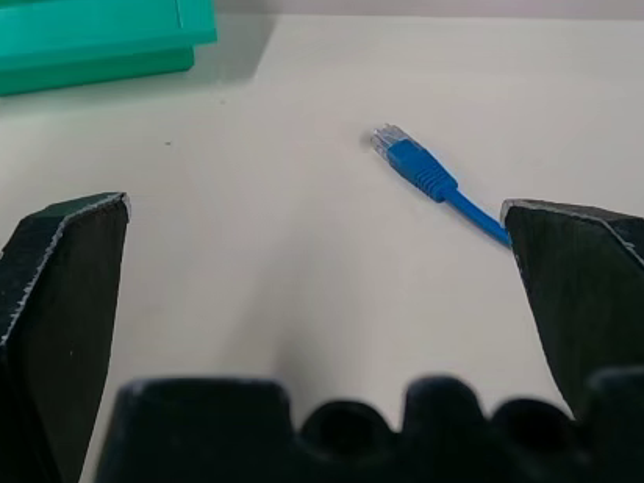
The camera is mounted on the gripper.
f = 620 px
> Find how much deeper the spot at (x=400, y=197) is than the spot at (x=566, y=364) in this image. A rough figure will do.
122mm
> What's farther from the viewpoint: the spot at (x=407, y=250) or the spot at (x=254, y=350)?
the spot at (x=407, y=250)
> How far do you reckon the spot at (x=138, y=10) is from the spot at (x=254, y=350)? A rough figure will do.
162mm
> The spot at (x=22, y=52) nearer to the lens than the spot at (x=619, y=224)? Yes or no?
no
